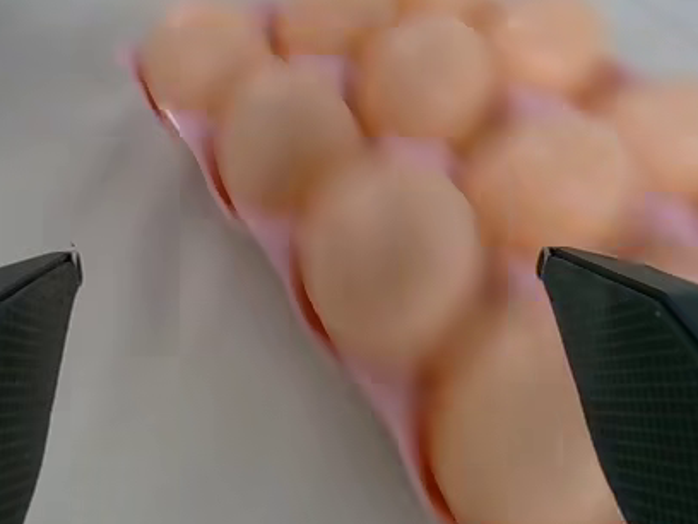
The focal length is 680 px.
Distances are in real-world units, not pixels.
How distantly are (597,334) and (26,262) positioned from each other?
0.077 m

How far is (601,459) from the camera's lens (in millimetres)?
94

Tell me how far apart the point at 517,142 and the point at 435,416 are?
72mm

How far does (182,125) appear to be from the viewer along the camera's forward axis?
0.610 feet

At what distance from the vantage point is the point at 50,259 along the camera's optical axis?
93mm

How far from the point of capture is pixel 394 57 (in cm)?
18.1

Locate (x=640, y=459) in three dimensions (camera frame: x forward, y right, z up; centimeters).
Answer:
(8.1, 3.3, -2.2)

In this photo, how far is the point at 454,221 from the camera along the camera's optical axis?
152 millimetres

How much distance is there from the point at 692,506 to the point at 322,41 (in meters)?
0.159

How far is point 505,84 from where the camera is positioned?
0.623 feet

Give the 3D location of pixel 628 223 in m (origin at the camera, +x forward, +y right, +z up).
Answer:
(0.163, 0.064, 0.009)

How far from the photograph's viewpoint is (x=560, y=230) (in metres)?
0.158

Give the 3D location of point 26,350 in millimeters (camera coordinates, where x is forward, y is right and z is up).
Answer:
(77, -38, -11)

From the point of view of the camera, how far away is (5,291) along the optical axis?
74 millimetres

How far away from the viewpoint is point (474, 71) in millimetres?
181
